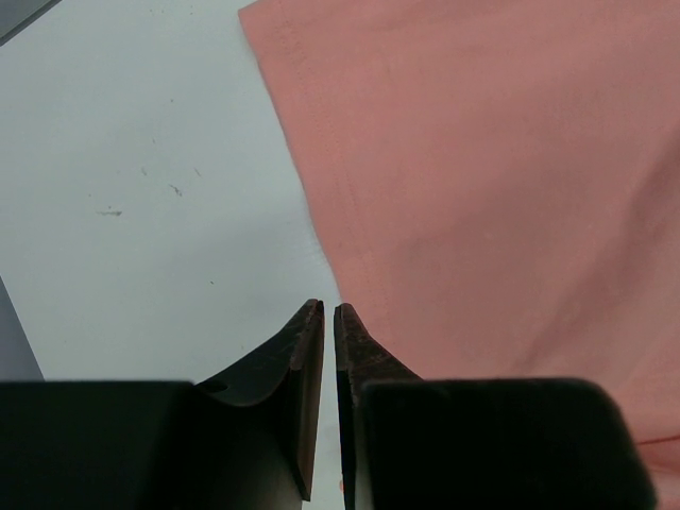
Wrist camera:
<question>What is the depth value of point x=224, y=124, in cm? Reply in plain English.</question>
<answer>Seen from the camera, point x=224, y=124 lies at a depth of 24 cm.</answer>
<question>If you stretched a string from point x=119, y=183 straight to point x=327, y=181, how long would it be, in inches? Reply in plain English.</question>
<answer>In the real scene, point x=119, y=183 and point x=327, y=181 are separated by 6 in, point to point.</answer>
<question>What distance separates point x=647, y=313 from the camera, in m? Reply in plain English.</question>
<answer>Point x=647, y=313 lies at roughly 0.19 m from the camera.</answer>
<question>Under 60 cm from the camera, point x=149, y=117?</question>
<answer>yes</answer>
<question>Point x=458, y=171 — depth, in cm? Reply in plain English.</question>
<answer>Point x=458, y=171 appears at a camera distance of 21 cm.</answer>
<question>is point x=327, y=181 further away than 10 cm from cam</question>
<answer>yes</answer>
